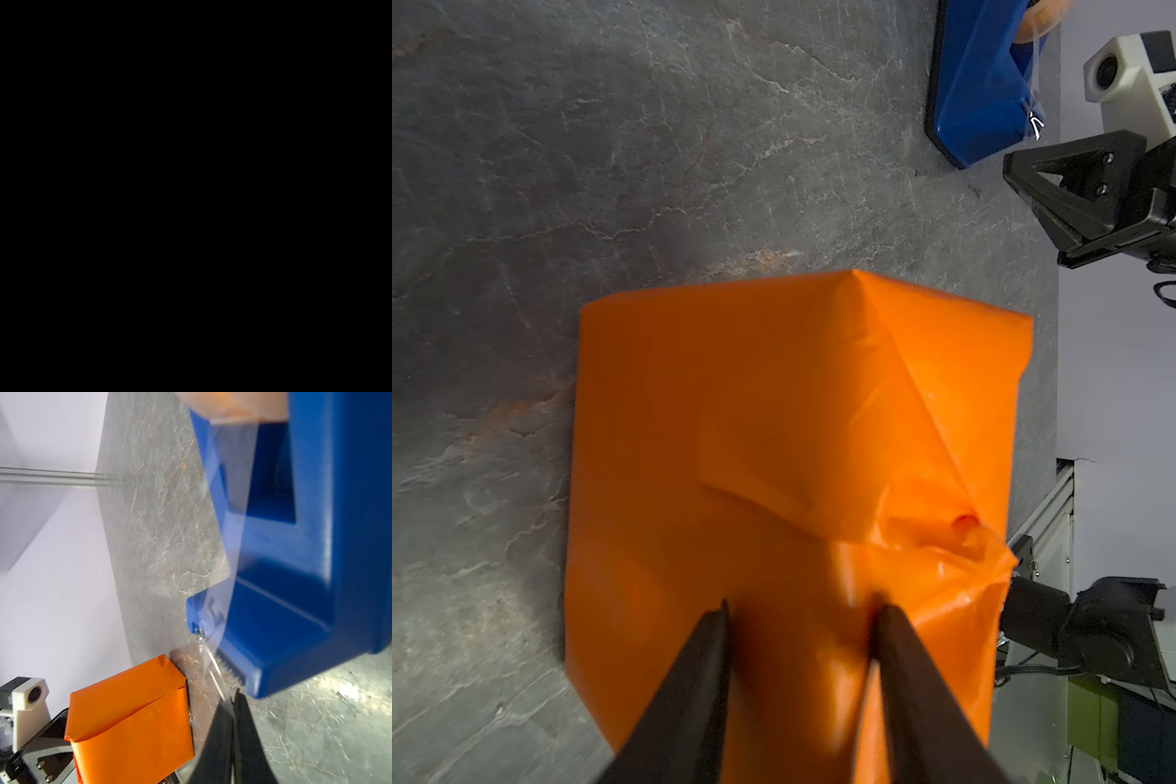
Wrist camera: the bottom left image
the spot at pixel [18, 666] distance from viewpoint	744 millimeters
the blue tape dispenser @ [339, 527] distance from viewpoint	45 millimeters
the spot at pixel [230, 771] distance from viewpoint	64 millimeters
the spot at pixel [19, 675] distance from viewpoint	745 millimeters
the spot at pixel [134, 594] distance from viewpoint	544 millimeters
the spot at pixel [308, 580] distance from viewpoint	57 millimeters
